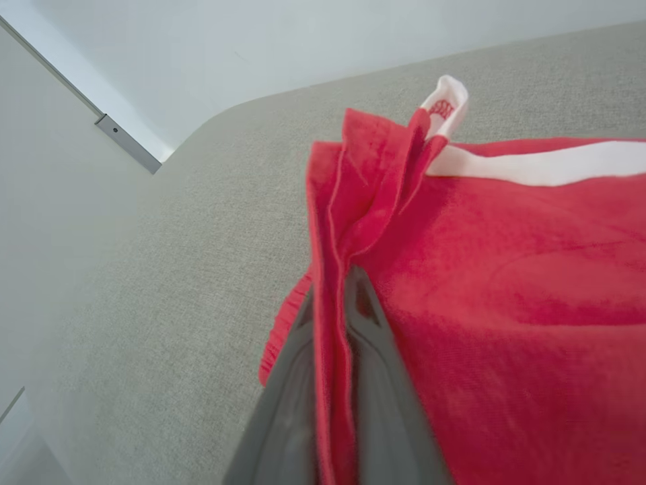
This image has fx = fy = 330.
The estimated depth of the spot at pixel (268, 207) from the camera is 0.289 metres.
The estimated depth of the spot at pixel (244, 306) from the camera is 0.228 metres.
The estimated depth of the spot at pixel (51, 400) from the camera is 0.320 metres.
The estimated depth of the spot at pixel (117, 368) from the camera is 0.283 metres.
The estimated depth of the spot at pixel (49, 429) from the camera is 0.295 metres.
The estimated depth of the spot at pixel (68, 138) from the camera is 0.955 metres.
